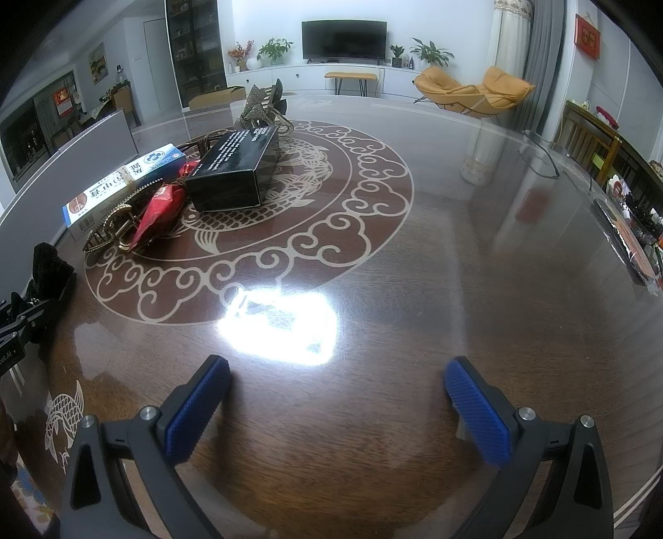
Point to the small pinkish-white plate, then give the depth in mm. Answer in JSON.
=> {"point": null, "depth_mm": null}
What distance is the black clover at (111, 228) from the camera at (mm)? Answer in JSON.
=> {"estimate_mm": null}
